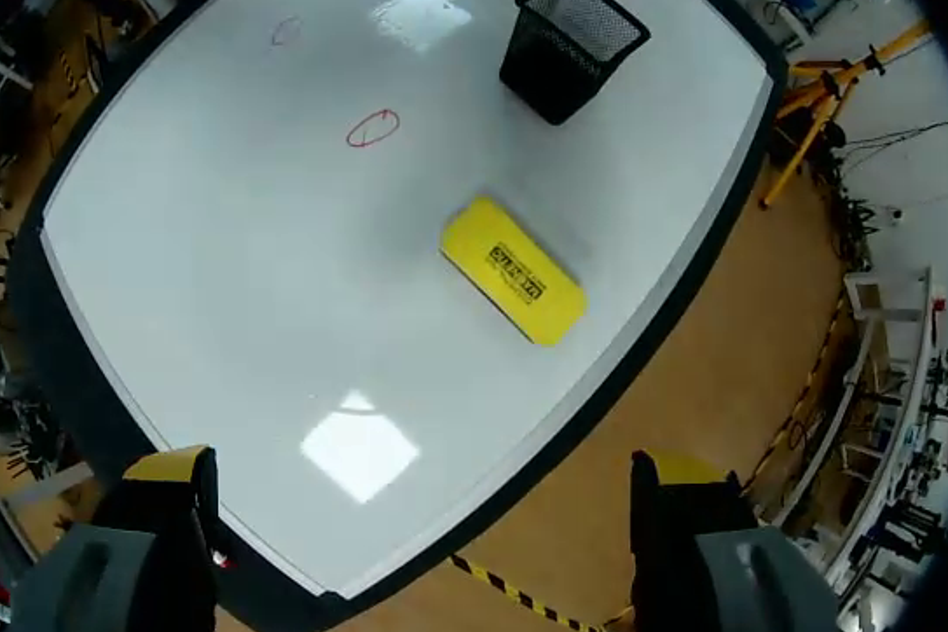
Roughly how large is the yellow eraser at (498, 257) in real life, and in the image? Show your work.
Real size ≈ 10.9 cm
Endpoints: (457, 216), (568, 327)
Apparent size = sqrt((568 - 457)^2 + (327 - 216)^2) = 157 px
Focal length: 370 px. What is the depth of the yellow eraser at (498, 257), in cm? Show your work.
Depth = focal length * real size / apparent size = 370 * 10.9 / 157 = 25.7 cm
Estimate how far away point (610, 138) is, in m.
0.273
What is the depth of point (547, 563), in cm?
28.1
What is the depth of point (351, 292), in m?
0.273
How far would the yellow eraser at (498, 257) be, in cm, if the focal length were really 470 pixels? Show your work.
Depth = focal length * real size / apparent size = 470 * 10.9 / 157 = 32.6 cm
